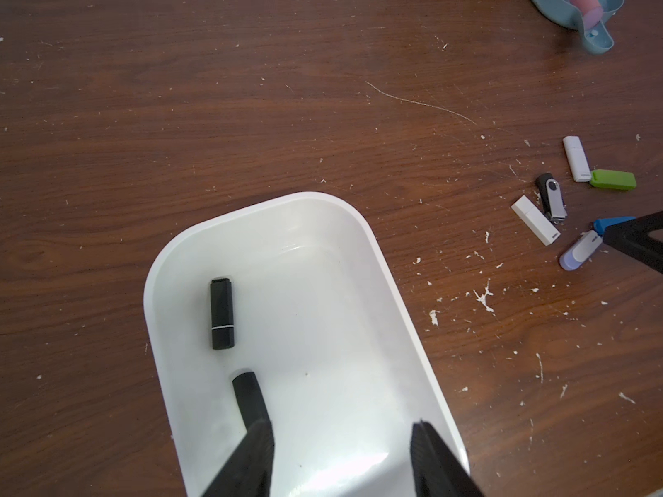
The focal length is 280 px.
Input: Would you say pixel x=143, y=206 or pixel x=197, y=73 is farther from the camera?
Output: Pixel x=197, y=73 lies farther out.
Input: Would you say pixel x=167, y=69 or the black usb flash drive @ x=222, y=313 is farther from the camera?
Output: Pixel x=167, y=69 lies farther out.
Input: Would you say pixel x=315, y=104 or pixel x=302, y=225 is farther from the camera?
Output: Pixel x=315, y=104 lies farther out.
